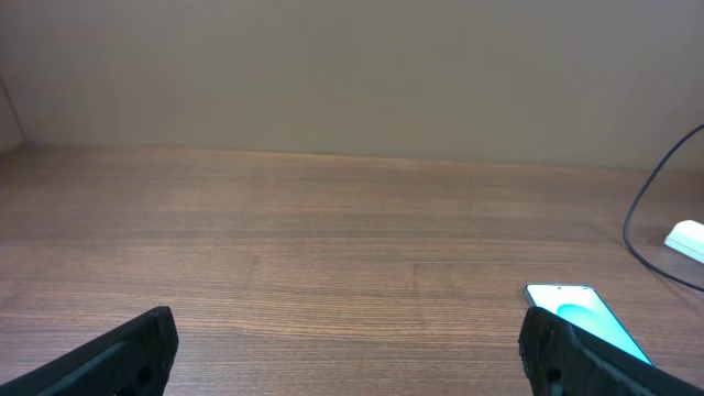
Is the phone located at [573, 301] to the gripper's left or to its right? Tell me briefly.
Answer: For the phone located at [573, 301], it's right.
